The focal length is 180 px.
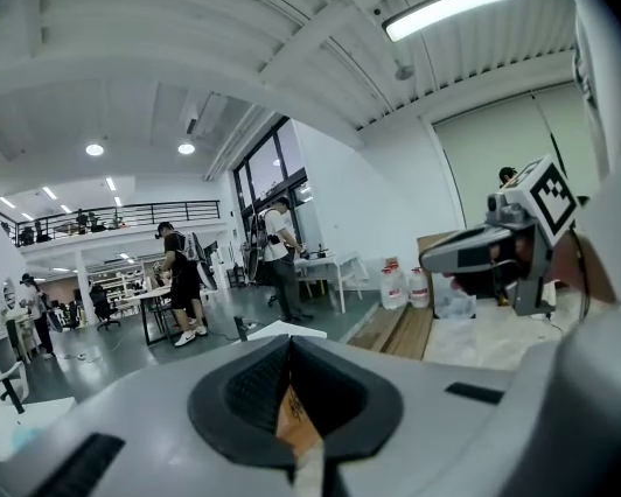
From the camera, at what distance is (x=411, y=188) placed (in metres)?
2.54

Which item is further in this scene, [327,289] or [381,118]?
[327,289]

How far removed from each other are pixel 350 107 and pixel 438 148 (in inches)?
55.62

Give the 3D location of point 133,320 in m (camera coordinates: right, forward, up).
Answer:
(-4.700, 3.188, -1.987)

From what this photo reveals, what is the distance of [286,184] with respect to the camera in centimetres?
443.8

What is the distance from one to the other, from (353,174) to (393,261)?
5.594ft

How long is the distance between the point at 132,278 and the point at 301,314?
6.25 meters

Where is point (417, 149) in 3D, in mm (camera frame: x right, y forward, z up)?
(1674, 2341, 1501)

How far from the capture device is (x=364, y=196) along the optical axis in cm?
303.0

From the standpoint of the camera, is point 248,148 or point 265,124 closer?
point 265,124

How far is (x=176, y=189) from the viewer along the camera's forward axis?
5649mm

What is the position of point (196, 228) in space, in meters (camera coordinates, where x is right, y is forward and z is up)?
(-4.394, 5.977, 0.804)

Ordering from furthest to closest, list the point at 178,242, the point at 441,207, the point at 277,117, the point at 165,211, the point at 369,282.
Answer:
1. the point at 165,211
2. the point at 277,117
3. the point at 369,282
4. the point at 441,207
5. the point at 178,242

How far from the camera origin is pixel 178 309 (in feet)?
6.32

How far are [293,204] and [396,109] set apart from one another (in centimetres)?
309.5

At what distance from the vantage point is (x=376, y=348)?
60.12 inches

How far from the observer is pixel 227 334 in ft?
7.15

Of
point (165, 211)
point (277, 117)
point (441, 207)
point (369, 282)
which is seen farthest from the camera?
point (165, 211)

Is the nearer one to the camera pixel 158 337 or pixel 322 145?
pixel 158 337

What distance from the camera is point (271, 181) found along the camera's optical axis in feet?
16.59

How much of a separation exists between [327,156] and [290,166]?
1.50 meters

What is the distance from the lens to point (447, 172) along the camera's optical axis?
2.15m

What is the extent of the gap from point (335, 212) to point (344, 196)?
368 millimetres
